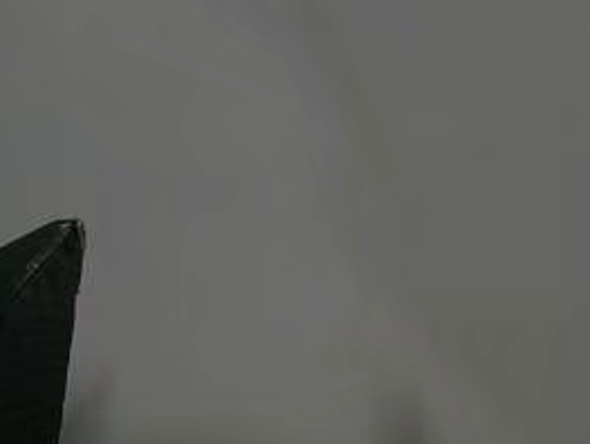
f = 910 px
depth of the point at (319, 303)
271 millimetres
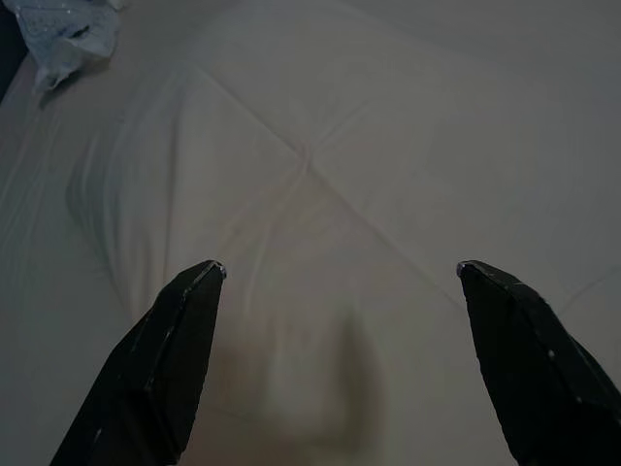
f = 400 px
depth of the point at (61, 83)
624 millimetres
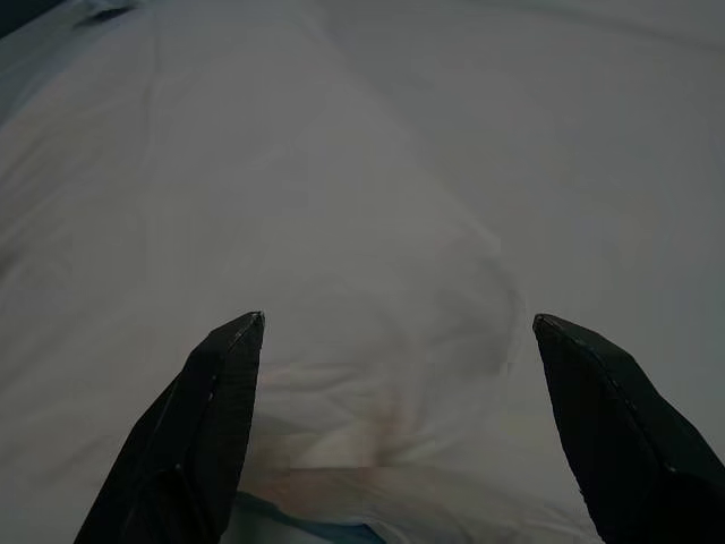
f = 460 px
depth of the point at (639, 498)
70 millimetres
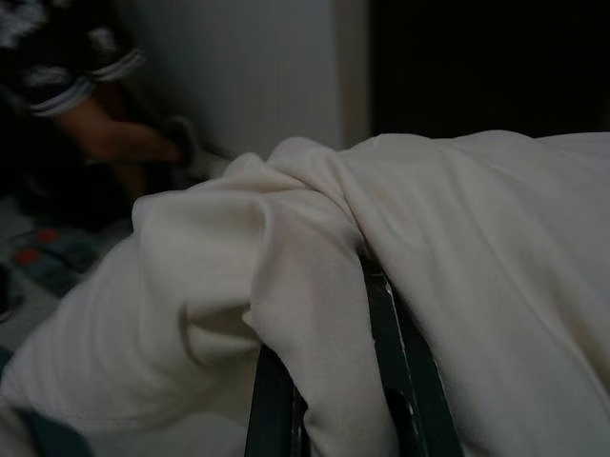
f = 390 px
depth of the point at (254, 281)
71 millimetres
